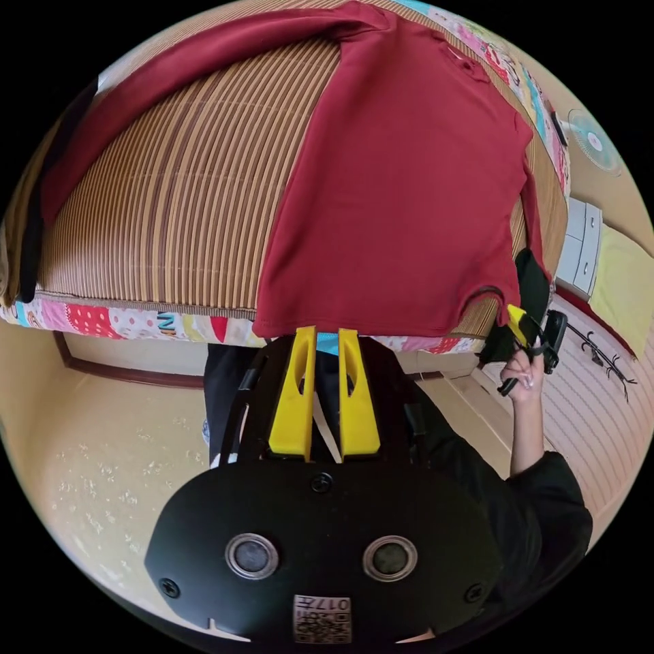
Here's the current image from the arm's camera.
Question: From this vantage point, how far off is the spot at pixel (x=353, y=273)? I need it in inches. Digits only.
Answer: 11.0

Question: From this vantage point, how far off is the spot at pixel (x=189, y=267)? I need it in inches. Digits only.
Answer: 7.9

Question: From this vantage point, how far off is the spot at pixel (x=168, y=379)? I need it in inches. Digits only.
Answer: 41.7

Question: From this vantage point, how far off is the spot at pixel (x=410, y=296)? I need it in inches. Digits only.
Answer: 13.2

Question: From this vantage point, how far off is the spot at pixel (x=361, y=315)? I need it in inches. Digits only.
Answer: 12.6

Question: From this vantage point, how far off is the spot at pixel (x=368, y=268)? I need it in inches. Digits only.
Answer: 11.1

